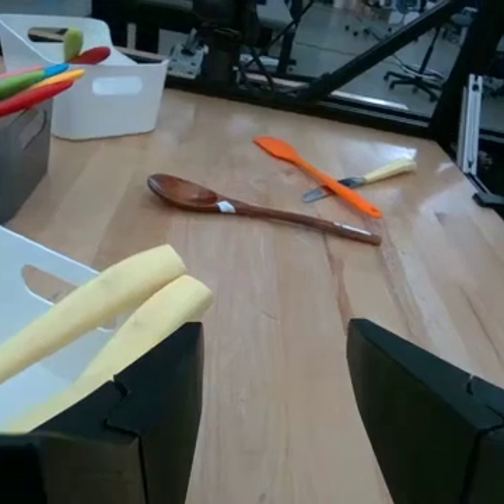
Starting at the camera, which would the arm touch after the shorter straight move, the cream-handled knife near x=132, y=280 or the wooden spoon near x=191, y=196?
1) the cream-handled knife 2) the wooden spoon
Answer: 1
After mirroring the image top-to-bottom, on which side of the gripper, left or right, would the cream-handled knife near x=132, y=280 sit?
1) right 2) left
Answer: 2
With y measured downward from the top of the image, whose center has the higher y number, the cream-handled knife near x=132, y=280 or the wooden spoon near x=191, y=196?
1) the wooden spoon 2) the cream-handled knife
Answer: 2
